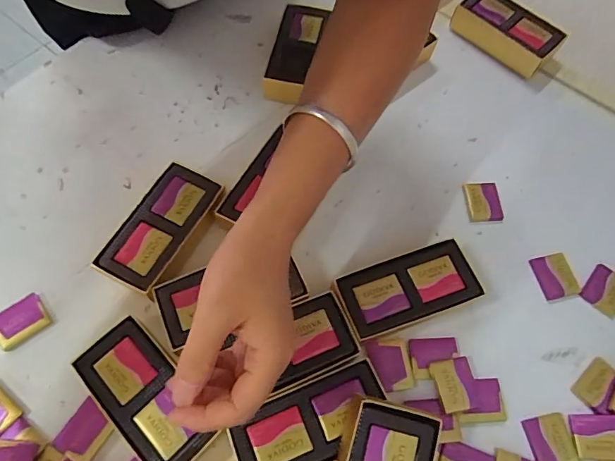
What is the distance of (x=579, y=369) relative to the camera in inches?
14.64

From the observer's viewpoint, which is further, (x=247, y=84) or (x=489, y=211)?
(x=247, y=84)

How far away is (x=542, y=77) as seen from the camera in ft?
1.656

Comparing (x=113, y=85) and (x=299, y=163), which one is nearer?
(x=299, y=163)

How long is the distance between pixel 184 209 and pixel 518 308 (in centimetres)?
30.9

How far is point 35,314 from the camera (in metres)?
0.364

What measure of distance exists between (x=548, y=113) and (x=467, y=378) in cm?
31.9

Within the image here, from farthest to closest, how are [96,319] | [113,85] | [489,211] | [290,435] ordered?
[113,85]
[489,211]
[96,319]
[290,435]

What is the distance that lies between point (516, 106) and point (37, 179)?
50.7 cm

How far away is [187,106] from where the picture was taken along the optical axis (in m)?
0.463

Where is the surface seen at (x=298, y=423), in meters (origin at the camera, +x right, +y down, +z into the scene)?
(-0.006, 0.139, 0.316)

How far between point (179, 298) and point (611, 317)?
37.4 centimetres

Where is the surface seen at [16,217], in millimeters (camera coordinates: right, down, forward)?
(-266, -12, 400)

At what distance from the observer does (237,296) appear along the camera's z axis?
0.763ft

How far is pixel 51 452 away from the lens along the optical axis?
32.0 centimetres

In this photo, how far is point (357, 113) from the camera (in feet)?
0.938

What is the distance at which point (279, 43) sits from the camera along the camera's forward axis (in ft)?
1.532

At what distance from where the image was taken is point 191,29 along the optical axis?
1.697ft

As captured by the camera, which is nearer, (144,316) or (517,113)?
(144,316)

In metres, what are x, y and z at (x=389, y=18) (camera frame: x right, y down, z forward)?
(0.054, -0.140, 0.291)

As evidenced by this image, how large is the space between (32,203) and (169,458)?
0.266m

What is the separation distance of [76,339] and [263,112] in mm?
281

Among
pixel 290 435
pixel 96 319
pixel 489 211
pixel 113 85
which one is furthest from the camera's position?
pixel 113 85
